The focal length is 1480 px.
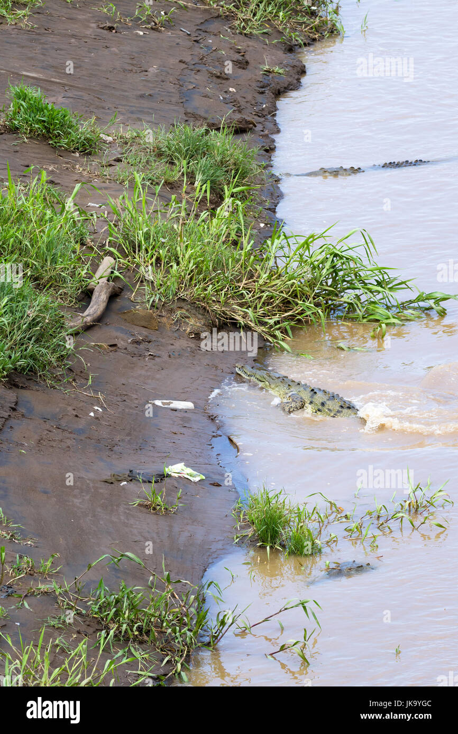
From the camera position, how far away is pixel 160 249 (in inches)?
501

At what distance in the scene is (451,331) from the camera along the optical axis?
13.1 metres

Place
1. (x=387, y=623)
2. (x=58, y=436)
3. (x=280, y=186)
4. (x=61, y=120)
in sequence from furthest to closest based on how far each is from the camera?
(x=280, y=186)
(x=61, y=120)
(x=58, y=436)
(x=387, y=623)

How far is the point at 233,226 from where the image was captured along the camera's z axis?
46.1ft

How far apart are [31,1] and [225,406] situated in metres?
10.5

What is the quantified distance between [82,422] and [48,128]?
6.47 m

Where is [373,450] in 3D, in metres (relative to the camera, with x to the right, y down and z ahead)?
(0.98, 0.56, 10.02)

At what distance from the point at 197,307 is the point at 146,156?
3650mm

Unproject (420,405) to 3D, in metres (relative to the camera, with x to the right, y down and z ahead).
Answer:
(1.43, 0.29, 11.04)

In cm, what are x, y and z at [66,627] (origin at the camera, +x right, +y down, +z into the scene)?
(-70, 112, 639)

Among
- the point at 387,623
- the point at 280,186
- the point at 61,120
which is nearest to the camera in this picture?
the point at 387,623

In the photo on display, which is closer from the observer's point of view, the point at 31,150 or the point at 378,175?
the point at 31,150

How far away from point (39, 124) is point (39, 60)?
3692 mm

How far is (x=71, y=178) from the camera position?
14484mm

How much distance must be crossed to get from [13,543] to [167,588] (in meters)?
0.76

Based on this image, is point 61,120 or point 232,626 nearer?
point 232,626

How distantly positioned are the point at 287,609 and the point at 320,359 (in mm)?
5744

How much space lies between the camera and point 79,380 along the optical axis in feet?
33.2

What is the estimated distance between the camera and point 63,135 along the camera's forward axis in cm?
1521

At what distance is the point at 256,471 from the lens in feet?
32.1

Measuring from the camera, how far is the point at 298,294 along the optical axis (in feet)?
43.5

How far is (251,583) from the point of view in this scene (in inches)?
309

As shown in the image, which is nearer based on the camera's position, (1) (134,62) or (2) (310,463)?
(2) (310,463)
